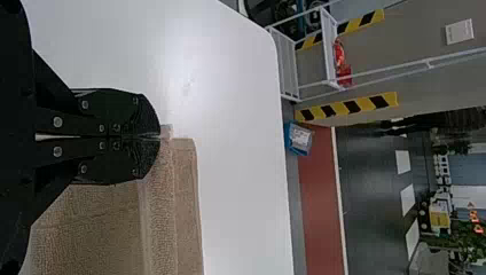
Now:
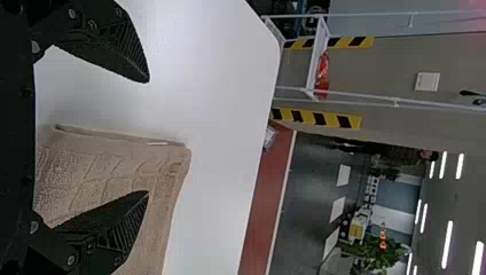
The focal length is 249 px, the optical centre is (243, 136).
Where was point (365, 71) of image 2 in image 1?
[385, 44]
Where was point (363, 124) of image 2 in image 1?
[401, 97]
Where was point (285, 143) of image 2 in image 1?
[326, 142]
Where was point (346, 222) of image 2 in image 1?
[424, 212]
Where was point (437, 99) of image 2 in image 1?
[476, 45]
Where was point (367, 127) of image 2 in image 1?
[406, 100]
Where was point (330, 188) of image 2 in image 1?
[392, 179]
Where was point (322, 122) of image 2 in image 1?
[356, 108]
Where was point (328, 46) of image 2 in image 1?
[338, 33]
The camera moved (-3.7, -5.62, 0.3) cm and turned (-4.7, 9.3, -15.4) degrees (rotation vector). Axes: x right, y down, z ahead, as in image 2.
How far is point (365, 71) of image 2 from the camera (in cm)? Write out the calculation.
Match in image 1: (385, 44)
Lens distortion: small
Corrected for the turn = (385, 44) rotated by (4.7, -9.3, 15.4) degrees = (359, 63)
Disparity in y = 63 - 71 = -8 px, too small to triangulate
Depth by eye ~ 183.6 cm
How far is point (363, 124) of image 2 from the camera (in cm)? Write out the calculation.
Match in image 1: (401, 97)
Lens distortion: small
Corrected for the turn = (401, 97) rotated by (4.7, -9.3, 15.4) degrees = (357, 115)
Disparity in y = 115 - 124 = -9 px, too small to triangulate
Depth by eye ~ 180.7 cm
